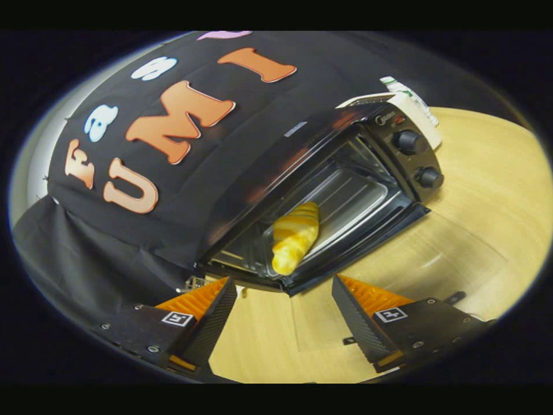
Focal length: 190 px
If I drew a straight line from the yellow croissant at [296, 236] to the point at [241, 317], how long would it be? (in mm) No need to be exact.
335 mm.
distance camera the metal tray at [352, 202]
(in mm) No need to be exact.
260 mm.
What's the range from the camera to the point at [441, 223]? (in mm) No need to be exact.
188 mm.
Checking: how far is the yellow croissant at [296, 236] from my camera right now? (in mm) No need to be exact.
267 mm.
Tell me the distance between the camera and the point at [315, 263]. (in mm) No need to be exact.
277 mm.
Ranking the point at [294, 263] and the point at [325, 153] by distance from the camera, which comes out farther?
The point at [294, 263].
